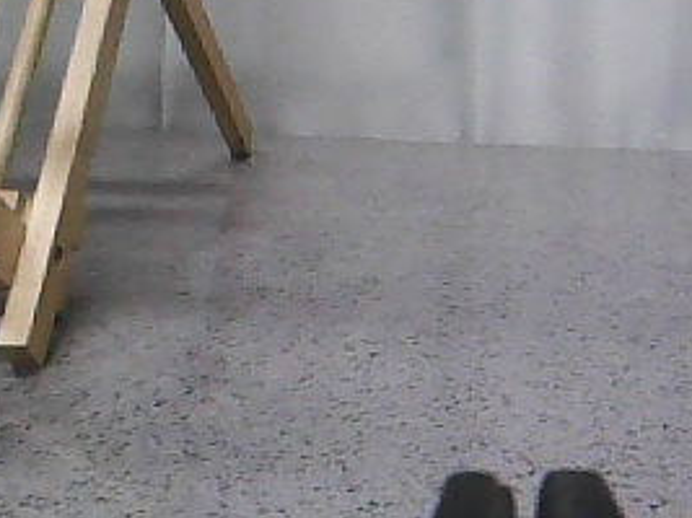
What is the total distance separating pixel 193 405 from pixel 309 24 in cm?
35.3

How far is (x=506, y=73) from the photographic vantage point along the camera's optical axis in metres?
0.718

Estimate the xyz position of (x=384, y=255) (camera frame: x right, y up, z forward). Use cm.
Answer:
(1.6, 0.2, 54.2)

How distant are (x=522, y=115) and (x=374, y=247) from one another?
0.205 metres

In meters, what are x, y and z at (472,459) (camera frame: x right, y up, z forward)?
(0.037, -0.058, 0.372)

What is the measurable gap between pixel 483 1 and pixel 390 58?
62 mm

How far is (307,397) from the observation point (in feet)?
1.365

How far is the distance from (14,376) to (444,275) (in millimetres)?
167

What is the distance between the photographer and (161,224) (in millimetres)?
593

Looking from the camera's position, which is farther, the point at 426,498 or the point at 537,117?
the point at 537,117

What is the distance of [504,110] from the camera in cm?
72.4

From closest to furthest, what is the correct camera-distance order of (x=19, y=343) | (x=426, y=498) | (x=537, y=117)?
(x=426, y=498) → (x=19, y=343) → (x=537, y=117)

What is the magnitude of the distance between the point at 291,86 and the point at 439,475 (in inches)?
15.98

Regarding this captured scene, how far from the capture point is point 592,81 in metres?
0.704

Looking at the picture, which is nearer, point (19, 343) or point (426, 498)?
point (426, 498)

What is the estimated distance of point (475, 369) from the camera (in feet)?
1.409

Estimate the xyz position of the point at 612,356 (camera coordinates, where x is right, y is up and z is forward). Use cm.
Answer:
(9.2, -3.4, 43.6)

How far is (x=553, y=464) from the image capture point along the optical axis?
0.365m

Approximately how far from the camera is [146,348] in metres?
0.460

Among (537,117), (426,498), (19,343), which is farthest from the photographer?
(537,117)

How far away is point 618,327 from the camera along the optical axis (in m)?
0.460

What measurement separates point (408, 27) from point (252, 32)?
8.7 centimetres
